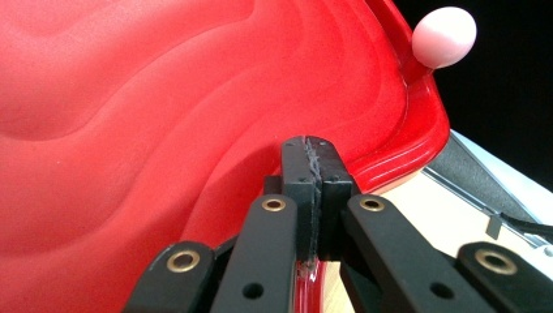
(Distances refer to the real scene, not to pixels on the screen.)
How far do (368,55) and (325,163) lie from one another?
0.359 feet

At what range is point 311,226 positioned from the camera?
0.082 meters

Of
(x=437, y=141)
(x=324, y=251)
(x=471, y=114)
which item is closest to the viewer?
(x=324, y=251)

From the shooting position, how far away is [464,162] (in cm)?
151.1

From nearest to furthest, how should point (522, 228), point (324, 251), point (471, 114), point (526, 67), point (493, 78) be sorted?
1. point (324, 251)
2. point (522, 228)
3. point (526, 67)
4. point (493, 78)
5. point (471, 114)

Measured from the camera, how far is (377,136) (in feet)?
0.511

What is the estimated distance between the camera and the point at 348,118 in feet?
0.494

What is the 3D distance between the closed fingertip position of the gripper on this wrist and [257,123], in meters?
0.029

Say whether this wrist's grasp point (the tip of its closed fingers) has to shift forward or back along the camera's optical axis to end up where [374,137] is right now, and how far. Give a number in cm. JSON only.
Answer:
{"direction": "forward", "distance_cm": 4.3}

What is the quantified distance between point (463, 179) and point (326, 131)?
1602 millimetres

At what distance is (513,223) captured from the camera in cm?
52.6

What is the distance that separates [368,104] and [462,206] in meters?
0.487

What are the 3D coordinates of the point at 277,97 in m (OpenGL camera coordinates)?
(0.000, 0.028, -0.135)

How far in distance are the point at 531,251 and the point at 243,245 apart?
26.01 inches

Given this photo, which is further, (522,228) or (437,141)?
(522,228)

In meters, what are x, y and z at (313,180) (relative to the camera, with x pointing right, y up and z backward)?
(0.011, -0.007, -0.081)

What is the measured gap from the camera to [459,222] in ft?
1.662

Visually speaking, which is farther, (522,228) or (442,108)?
(522,228)

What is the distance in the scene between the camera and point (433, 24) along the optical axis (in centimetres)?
15.6

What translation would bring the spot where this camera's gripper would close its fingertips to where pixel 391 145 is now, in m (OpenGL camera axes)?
(0.051, 0.008, -0.037)

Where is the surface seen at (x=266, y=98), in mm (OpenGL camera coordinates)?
(-5, 27, -132)

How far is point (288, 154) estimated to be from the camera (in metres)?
0.096

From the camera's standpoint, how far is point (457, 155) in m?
1.522

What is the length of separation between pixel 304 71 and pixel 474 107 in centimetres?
136.3

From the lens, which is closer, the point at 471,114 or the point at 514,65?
the point at 514,65

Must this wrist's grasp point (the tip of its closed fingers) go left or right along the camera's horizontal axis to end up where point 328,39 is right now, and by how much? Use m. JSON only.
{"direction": "right", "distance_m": 0.019}

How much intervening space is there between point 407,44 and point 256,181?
137 millimetres
